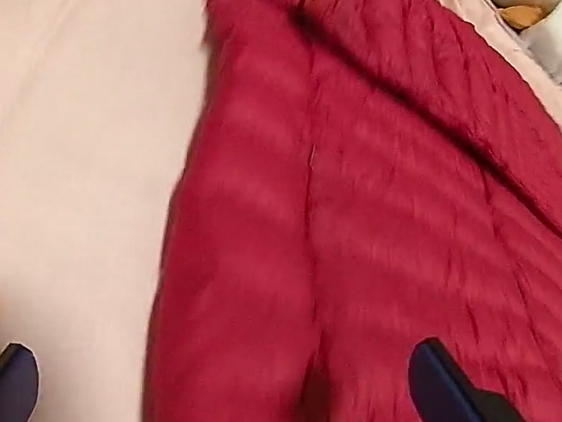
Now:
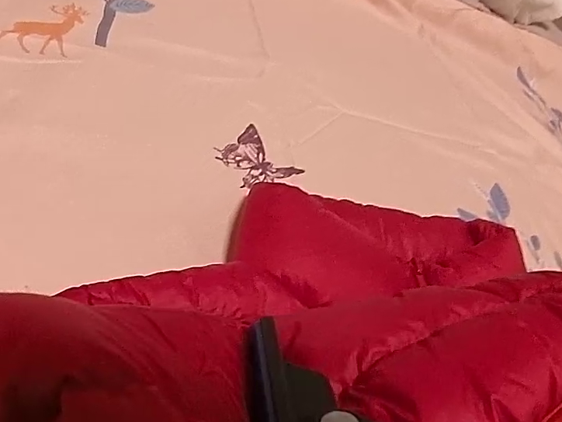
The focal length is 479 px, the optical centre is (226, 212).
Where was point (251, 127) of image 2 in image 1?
hidden
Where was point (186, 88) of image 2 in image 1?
hidden
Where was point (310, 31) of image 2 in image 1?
hidden
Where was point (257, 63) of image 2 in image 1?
hidden
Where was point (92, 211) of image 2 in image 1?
hidden
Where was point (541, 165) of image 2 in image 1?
hidden
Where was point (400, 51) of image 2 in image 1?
hidden
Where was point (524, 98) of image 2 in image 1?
hidden
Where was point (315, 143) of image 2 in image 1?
hidden
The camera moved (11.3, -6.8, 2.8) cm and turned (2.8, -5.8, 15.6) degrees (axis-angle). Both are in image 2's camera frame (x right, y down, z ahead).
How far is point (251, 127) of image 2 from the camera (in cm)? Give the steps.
Same point in image 1: hidden, so can't triangulate
Depth by eye ≈ 32.1 cm
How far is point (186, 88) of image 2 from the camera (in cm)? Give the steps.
Same point in image 1: hidden, so can't triangulate
Depth by eye ≈ 32.5 cm
